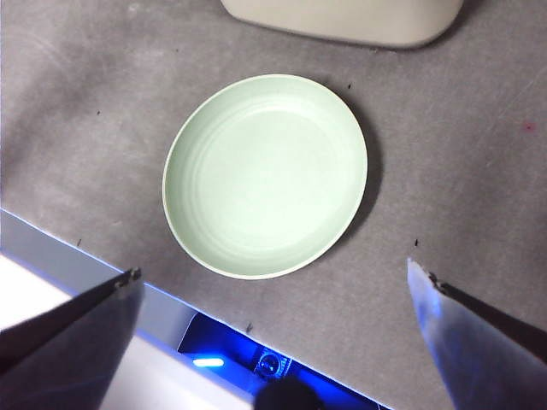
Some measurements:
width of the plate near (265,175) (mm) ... 198
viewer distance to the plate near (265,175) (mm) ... 373
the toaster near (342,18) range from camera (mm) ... 345
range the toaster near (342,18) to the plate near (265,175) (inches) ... 6.2
